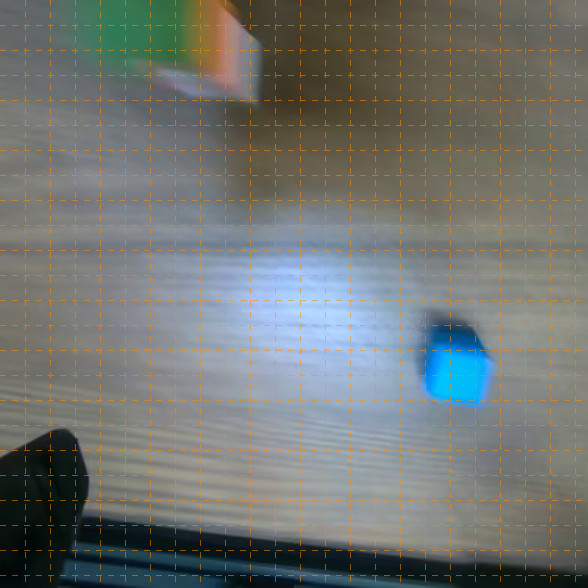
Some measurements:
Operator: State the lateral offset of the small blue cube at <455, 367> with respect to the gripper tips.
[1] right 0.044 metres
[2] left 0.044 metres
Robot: [1]
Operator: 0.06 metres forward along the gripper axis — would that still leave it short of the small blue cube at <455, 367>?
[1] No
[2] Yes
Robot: [2]
